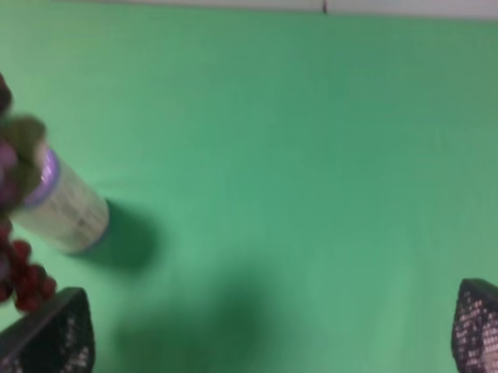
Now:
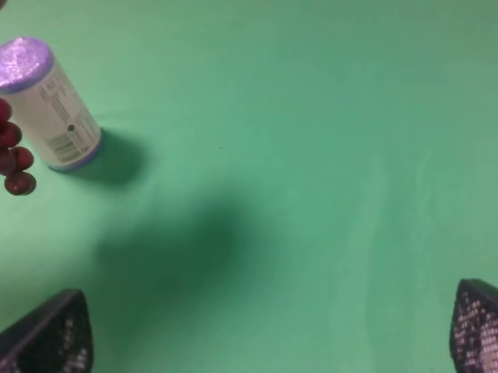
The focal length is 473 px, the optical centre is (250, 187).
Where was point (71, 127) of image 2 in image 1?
[81, 222]
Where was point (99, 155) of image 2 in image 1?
[108, 234]
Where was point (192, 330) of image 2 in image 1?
out of view
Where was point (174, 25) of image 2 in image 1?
[167, 62]
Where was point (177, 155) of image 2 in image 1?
[192, 234]
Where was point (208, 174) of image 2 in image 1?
[227, 257]
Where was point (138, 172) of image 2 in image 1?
[152, 255]
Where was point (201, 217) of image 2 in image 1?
[225, 310]
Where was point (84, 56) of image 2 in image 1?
[72, 103]
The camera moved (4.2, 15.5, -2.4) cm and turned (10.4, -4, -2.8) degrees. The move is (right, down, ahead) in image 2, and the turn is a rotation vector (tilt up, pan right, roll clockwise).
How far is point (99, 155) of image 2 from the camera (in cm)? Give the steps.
Match in image 1: (108, 234)
Lens distortion: small
Corrected for the turn = (108, 234) rotated by (-10.4, 4, 2.8) degrees = (135, 315)
Shift in y = 315 − 155 = 160 px
Pixels from centre = 315 − 187 = 128 px
Depth = (focal length × move down − pixels from centre × move ahead) / shift = (473 × 15.5 − 128 × (-2.4)) / 160 = (7331.5 − (-307.2)) / 160 = 7638.7 / 160 = 47.7 cm
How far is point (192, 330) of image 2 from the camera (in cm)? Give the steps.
Match in image 1: out of view, so can't triangulate
Estimated depth ≈ 35.7 cm
